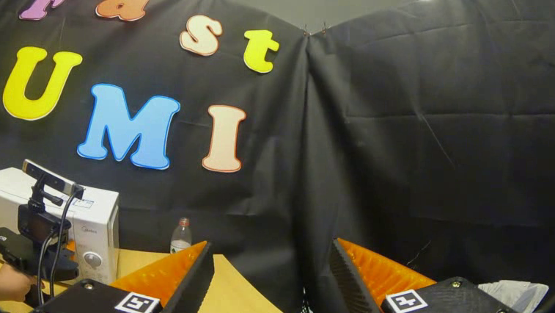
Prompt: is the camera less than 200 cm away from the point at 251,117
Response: yes

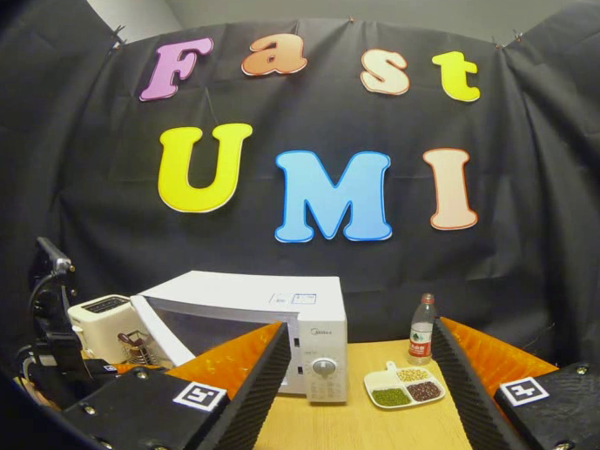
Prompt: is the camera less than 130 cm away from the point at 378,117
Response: yes

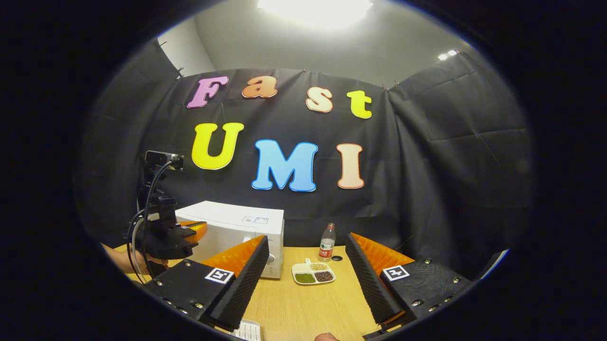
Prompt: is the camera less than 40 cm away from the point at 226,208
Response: no

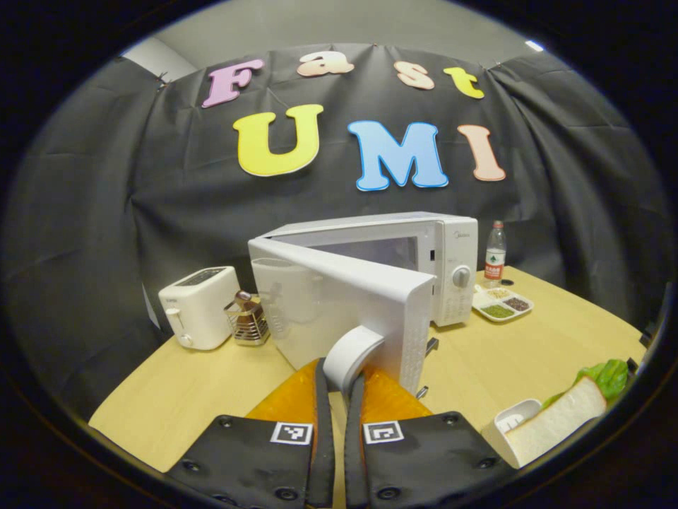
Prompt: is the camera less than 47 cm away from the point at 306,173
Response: no

